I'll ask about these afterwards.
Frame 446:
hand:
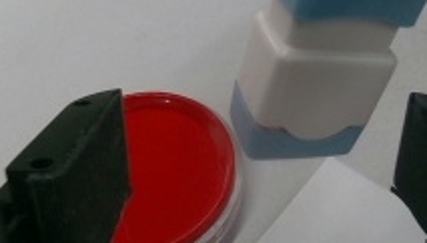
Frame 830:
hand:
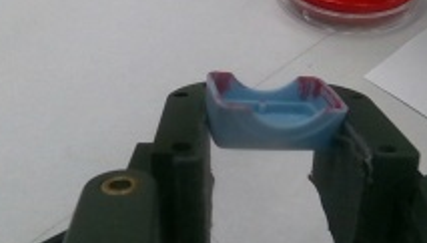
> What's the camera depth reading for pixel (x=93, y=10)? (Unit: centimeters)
25.8 centimeters
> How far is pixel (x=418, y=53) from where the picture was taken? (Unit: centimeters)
21.5 centimeters
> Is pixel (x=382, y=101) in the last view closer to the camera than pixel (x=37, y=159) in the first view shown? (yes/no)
no
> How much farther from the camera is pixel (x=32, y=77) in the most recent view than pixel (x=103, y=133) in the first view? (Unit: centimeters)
12.8 centimeters
